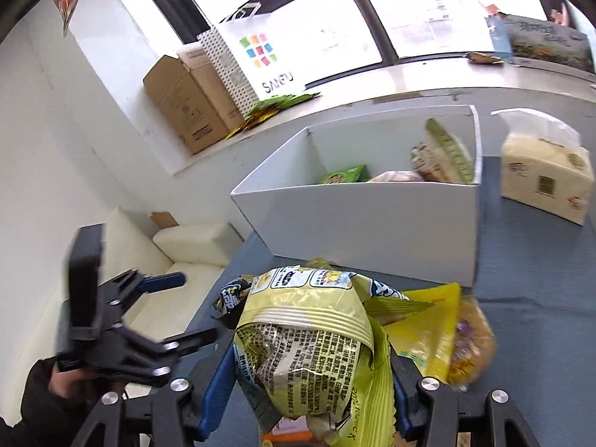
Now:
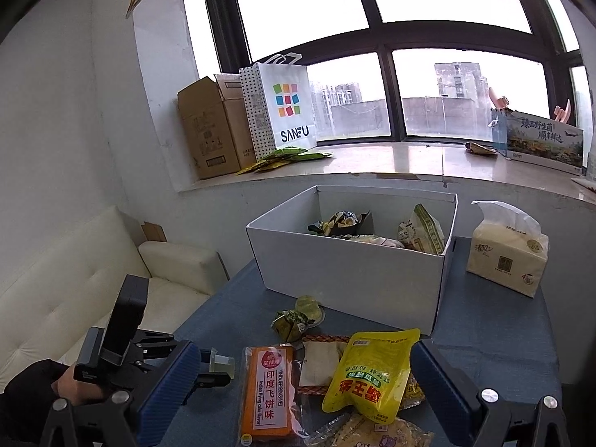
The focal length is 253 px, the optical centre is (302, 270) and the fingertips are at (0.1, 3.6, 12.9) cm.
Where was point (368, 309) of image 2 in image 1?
[393, 263]
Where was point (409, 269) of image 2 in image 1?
[434, 207]
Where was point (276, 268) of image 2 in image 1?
[278, 232]
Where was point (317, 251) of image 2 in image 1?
[321, 204]
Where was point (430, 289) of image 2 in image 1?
[464, 230]
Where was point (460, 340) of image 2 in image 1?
[508, 291]
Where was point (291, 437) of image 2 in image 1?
[314, 442]
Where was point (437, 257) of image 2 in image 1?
[468, 188]
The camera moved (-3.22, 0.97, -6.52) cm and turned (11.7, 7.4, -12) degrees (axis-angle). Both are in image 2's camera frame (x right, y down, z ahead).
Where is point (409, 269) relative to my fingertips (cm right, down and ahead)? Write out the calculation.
In image 1: (434, 207)
Lens distortion: too large to triangulate
Estimated depth: about 25.1 cm
Right of the camera: about 11.3 cm
Down from the camera: about 0.0 cm
Offset = (right, down, depth) - fingertips = (11.3, 0.0, 25.1) - (0.1, 3.6, 12.9) = (11.2, -3.6, 12.2) cm
Would the fingertips close on that exact spot? no
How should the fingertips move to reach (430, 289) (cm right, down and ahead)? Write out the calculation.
In image 1: (464, 230)
Lens distortion: too large to triangulate
Estimated depth: about 24.8 cm
Right of the camera: about 13.8 cm
Down from the camera: about 2.1 cm
Offset = (right, down, depth) - fingertips = (13.8, 2.1, 24.8) - (0.1, 3.6, 12.9) = (13.7, -1.5, 11.9) cm
Would the fingertips close on that exact spot? no
